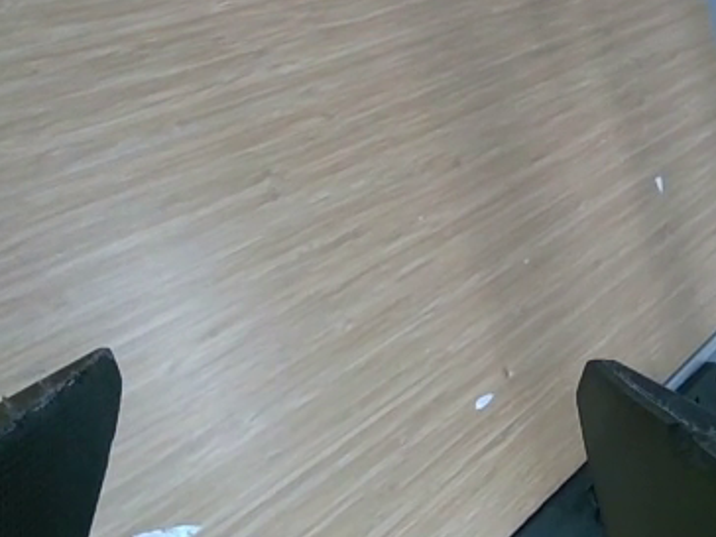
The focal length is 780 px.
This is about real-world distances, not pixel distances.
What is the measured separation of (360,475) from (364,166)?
0.180 meters

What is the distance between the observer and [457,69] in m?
0.509

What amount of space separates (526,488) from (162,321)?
290mm

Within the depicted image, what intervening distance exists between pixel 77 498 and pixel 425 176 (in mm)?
383

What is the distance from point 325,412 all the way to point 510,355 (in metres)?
0.156

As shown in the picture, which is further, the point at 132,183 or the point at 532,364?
the point at 532,364

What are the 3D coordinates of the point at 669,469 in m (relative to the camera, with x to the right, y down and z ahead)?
(0.043, 0.028, 0.106)

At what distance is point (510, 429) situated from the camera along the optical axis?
20.60 inches

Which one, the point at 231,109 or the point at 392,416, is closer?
the point at 231,109

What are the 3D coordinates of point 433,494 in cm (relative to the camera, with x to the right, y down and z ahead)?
(4.7, 14.1, 47.9)

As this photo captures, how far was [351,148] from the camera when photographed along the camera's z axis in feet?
1.482

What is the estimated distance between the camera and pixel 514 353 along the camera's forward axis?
0.530 meters

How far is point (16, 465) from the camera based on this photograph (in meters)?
0.105

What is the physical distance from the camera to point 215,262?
0.395 m

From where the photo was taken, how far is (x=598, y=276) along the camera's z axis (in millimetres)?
593

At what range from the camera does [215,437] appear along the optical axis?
1.280 feet

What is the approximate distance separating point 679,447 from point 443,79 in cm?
42.5

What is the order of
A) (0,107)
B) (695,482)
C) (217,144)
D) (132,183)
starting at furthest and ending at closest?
(217,144) → (132,183) → (0,107) → (695,482)

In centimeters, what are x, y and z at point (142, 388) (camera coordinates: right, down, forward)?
(-10.2, 5.7, 36.8)

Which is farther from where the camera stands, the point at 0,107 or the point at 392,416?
the point at 392,416

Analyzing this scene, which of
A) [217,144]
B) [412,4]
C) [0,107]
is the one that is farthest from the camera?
[412,4]

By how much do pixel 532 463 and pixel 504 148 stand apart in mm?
220

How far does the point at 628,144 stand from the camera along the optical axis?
626 mm
